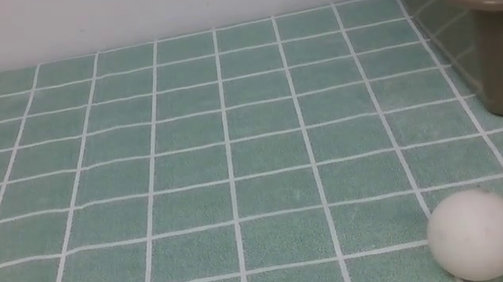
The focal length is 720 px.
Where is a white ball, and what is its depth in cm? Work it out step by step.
Pixel: (475, 223)
Edges: (476, 188), (476, 280)
Span in the image = 280 - 188 = 92 px
Real span ≈ 4.0 cm
Distance from the camera = focal length · real span / span in the image = 720 · 4.0 / 92 = 31.3 cm
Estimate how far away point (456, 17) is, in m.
0.392
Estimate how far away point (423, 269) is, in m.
0.326
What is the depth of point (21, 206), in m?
0.418
